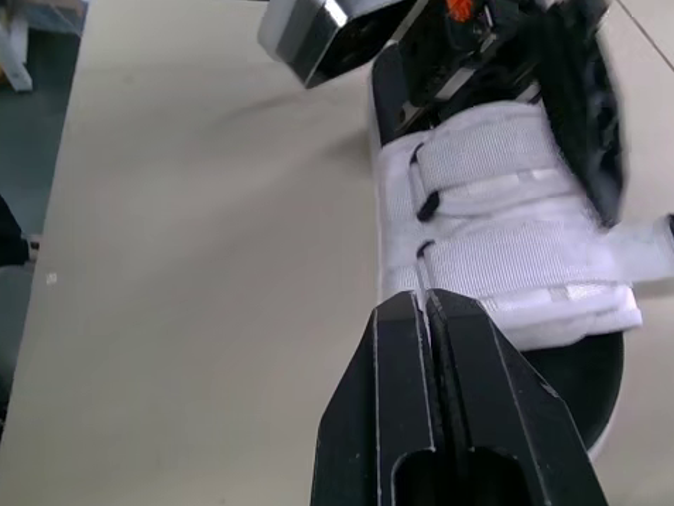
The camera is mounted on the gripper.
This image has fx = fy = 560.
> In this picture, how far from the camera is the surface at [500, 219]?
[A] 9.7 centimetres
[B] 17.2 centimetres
B
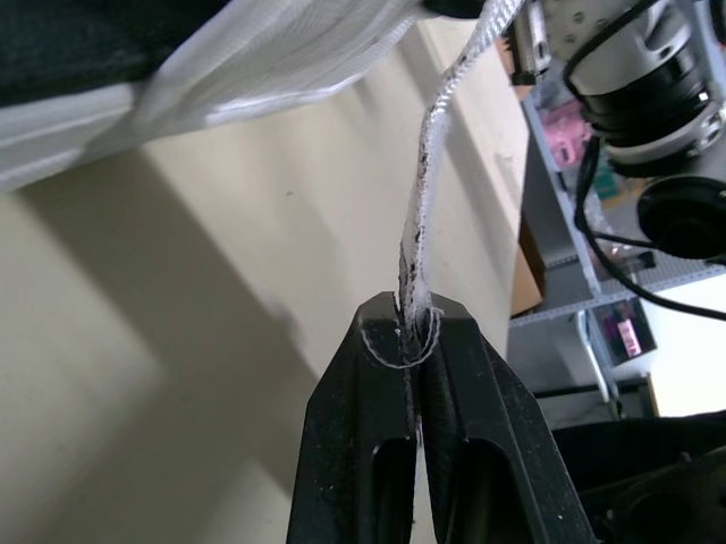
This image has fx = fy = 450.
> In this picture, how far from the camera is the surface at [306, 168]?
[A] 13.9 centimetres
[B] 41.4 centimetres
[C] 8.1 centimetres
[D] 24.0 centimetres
A
